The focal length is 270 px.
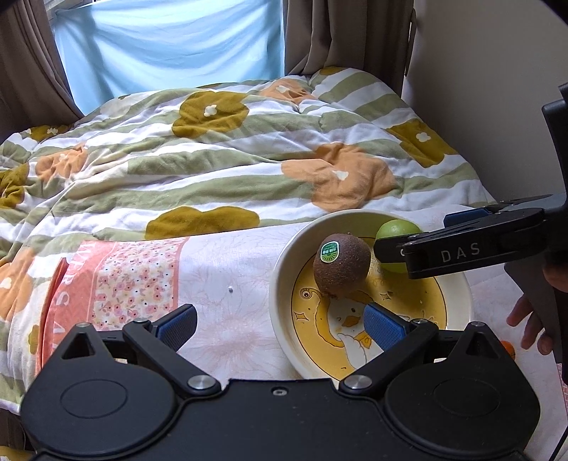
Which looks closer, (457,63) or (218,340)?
(218,340)

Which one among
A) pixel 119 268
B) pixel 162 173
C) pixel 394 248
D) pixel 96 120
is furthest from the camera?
pixel 96 120

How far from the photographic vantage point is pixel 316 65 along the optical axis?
0.94 metres

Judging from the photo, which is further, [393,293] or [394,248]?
[393,293]

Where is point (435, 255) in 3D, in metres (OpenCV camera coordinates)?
(0.083, 0.005, 0.124)

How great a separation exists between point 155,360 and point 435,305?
25.6 centimetres

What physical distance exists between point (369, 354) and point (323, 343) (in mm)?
42

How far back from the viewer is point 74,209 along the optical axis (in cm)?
58.6

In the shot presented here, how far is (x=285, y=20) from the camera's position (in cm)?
83.5

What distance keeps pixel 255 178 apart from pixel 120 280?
0.40 m

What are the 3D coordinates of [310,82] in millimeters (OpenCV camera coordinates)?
(130, -698, 972)

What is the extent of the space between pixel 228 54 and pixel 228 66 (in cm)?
7.1

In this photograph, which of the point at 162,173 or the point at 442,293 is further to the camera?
the point at 162,173

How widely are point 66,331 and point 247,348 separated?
0.21m

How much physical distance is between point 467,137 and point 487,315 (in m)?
0.91

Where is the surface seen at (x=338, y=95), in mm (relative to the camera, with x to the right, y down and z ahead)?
(224, -573, 875)

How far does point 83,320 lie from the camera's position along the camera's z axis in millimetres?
226

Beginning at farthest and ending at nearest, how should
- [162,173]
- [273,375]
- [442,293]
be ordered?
[162,173] > [442,293] > [273,375]

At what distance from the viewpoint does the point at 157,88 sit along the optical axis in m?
1.07

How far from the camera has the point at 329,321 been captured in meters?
0.23

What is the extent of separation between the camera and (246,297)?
0.25m

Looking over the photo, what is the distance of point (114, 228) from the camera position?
1.782 ft

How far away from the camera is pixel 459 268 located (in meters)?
0.11
